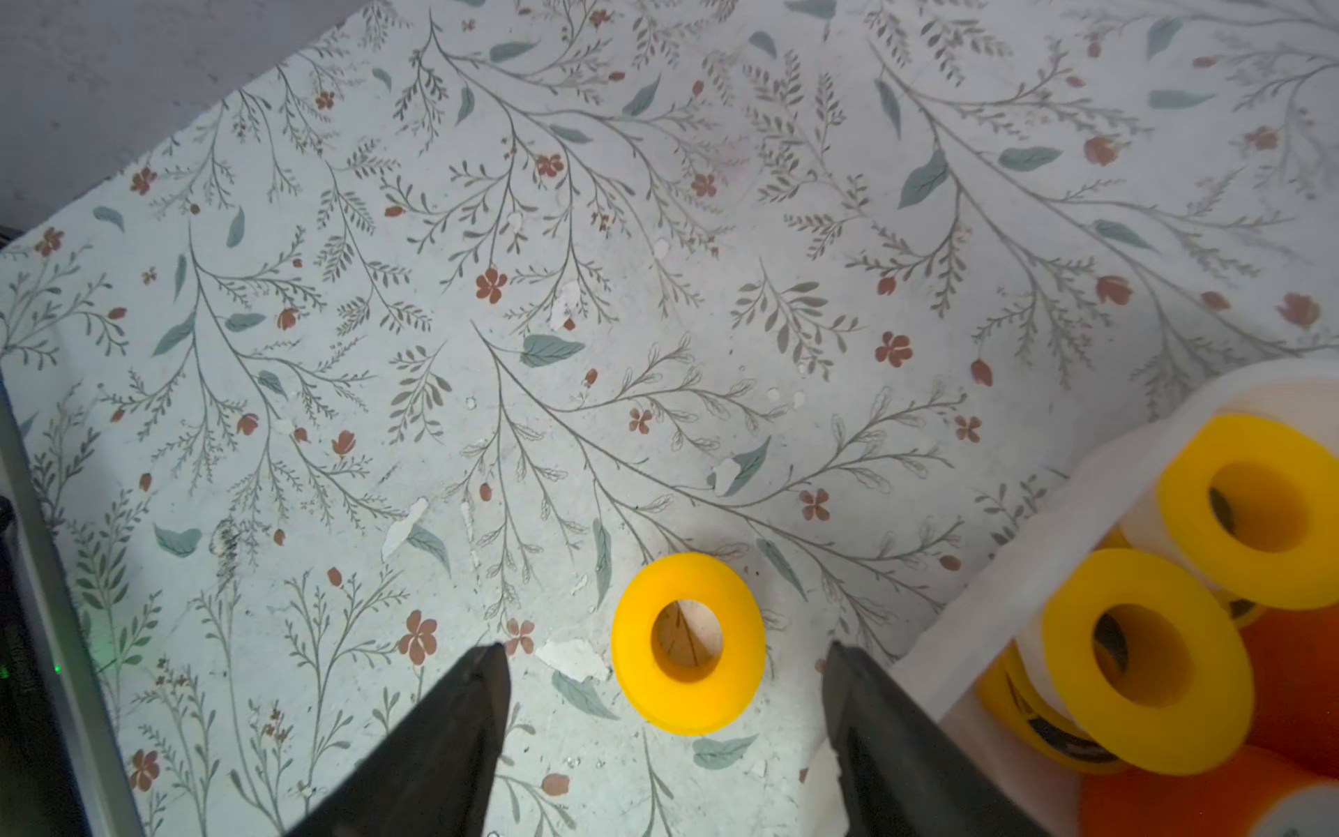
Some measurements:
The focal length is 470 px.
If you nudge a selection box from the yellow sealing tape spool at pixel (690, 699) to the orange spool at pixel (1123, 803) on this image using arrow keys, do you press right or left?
right
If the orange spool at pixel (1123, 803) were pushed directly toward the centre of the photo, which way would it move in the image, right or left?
left
